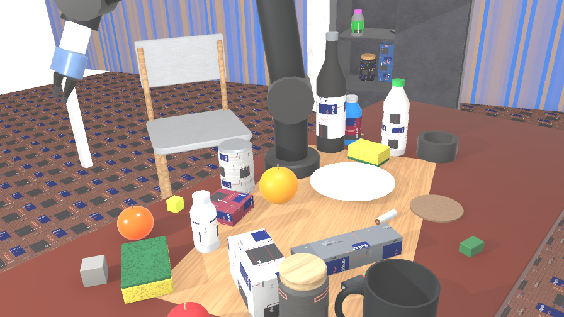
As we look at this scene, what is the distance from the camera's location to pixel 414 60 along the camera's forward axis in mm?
1724

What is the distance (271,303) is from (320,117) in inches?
23.87

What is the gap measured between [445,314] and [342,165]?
47.4 centimetres

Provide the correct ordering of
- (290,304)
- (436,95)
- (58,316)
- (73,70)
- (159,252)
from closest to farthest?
(290,304), (58,316), (159,252), (73,70), (436,95)

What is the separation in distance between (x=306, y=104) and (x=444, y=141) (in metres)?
0.413

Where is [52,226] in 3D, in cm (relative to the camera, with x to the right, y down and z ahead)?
(-114.2, 34.0, 221.3)

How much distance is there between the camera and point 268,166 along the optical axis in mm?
1047

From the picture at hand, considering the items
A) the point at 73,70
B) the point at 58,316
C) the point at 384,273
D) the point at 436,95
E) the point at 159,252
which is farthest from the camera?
the point at 436,95

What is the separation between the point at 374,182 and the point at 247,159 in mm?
291

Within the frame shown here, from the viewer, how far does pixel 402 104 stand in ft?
3.537

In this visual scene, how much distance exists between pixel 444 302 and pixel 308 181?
43.6cm

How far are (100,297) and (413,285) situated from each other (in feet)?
1.545

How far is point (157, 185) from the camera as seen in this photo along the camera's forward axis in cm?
257.5

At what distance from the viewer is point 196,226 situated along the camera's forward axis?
768 millimetres

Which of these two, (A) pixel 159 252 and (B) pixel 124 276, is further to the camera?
(A) pixel 159 252

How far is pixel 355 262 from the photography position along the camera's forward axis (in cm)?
73.1

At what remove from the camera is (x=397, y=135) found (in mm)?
1108

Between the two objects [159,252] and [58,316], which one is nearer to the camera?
[58,316]

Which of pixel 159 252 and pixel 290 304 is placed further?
pixel 159 252

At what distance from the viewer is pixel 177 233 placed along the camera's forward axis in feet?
2.778

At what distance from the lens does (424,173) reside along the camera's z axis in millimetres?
1038

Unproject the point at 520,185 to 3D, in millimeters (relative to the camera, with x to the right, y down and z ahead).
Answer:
(523, 60, 973)

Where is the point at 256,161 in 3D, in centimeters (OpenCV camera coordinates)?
(-6.5, 0.9, 112.9)
